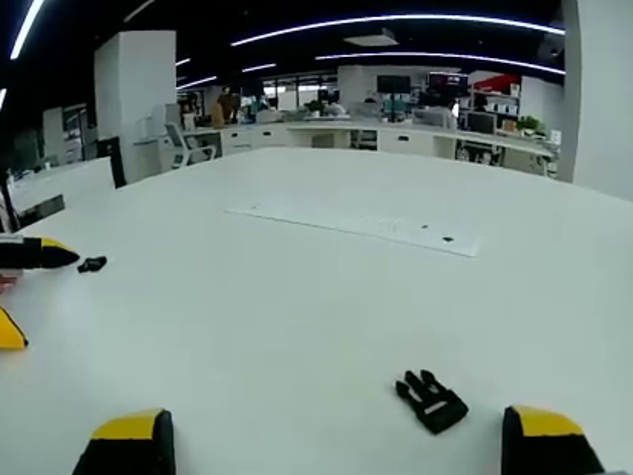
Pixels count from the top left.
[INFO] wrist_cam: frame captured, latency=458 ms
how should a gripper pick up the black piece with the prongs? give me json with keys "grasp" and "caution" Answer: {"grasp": "close on the solid base from both sides", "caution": "don't squeeze hard on the prongs, they could bend"}
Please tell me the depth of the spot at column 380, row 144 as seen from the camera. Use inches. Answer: 82.5 inches
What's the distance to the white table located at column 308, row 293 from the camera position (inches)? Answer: 7.8 inches
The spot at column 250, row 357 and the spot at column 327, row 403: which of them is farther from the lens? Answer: The spot at column 250, row 357
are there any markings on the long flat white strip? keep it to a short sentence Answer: yes, it has a few small dark marks or spots on it.
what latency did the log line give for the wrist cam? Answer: the log gave a latency of 458 ms.
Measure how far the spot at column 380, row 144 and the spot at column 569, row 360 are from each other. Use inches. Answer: 83.2 inches
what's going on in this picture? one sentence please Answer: a wide-angle view across a white table in an office, with a black plastic buckle piece, a flat white strip and a small black part on it, and black and yellow gripper tips at the edges.
